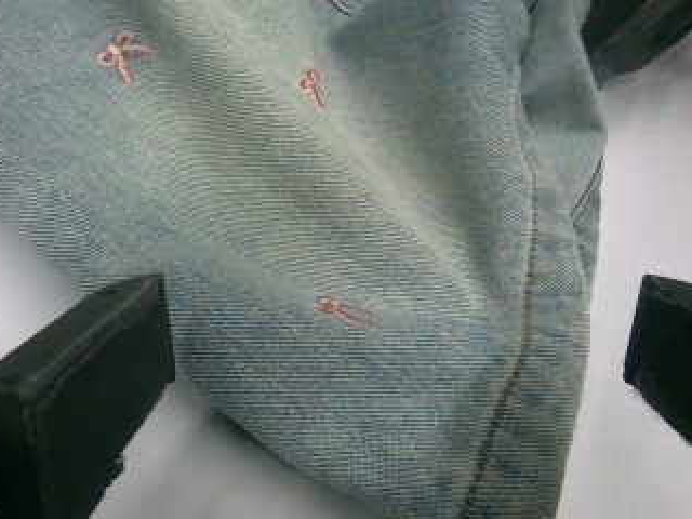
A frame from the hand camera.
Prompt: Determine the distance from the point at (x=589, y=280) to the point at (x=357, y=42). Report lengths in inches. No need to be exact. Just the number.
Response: 5

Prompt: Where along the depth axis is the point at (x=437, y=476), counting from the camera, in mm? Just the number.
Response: 106

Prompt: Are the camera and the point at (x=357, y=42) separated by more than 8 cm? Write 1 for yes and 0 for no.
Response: 1

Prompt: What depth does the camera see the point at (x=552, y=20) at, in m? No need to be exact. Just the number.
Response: 0.19

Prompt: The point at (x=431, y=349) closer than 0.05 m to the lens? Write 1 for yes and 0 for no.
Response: 0

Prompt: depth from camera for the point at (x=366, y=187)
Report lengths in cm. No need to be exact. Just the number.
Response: 13

